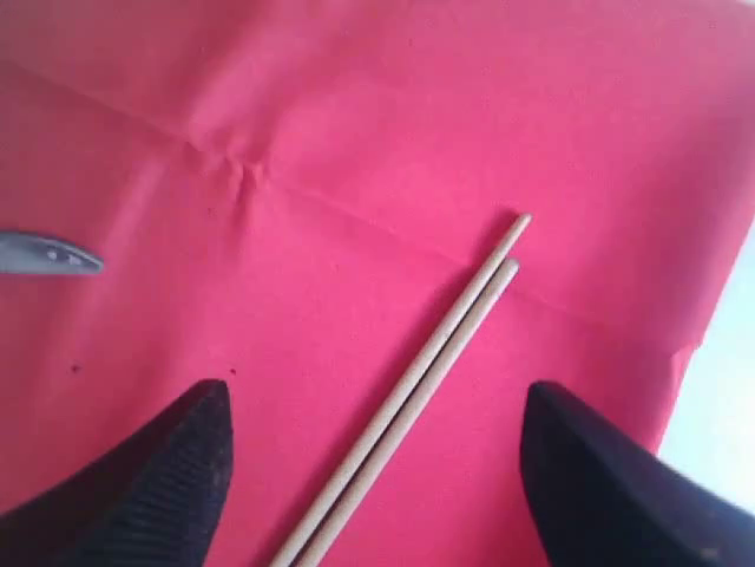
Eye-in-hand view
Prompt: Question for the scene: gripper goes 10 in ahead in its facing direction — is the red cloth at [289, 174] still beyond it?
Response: no

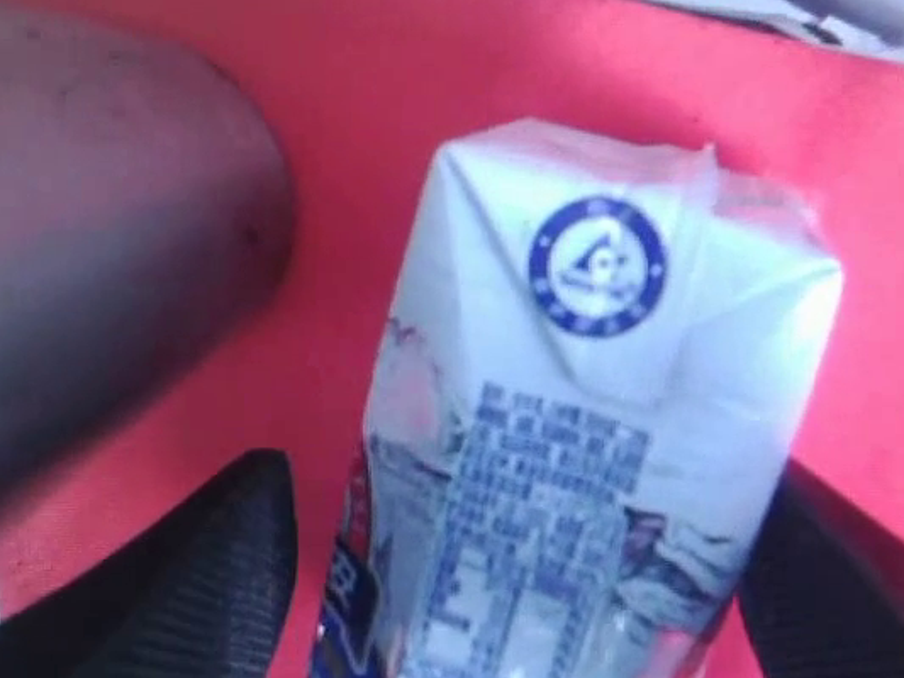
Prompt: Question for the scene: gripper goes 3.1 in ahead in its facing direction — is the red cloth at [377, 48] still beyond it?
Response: no

